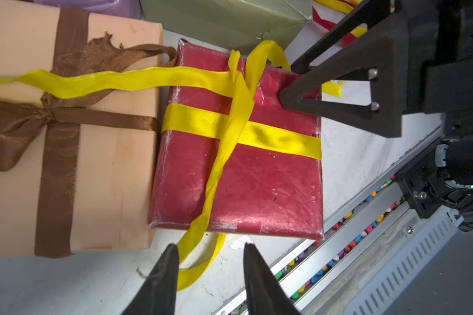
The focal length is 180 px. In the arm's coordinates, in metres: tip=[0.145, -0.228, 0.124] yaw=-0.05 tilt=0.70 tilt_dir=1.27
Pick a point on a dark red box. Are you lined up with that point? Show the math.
Dark red box: pixel (269, 192)
Where the gripper would land if lowered straight down: (205, 240)
Offset right in the picture ≈ 0.050 m
Offset up in the picture ≈ 0.030 m
Picture right, in the arm's axes = (cos(yaw), sin(yaw)) = (cos(-0.05), sin(-0.05)) = (0.999, -0.050)
Picture up, in the arm's axes = (-sin(yaw), cos(yaw)) = (0.050, 0.999)
Move = offset right * picture right + offset up * picture up = 0.050 * (0.999, -0.050) + 0.030 * (0.050, 0.999) = (0.051, 0.027) m
Target = tip + move = (0.145, -0.228) + (0.051, 0.027) = (0.196, -0.201) m
Length of the move = sqrt(0.051^2 + 0.027^2) = 0.058 m
Lined up (within 0.02 m)? 0.058 >= 0.02, so no
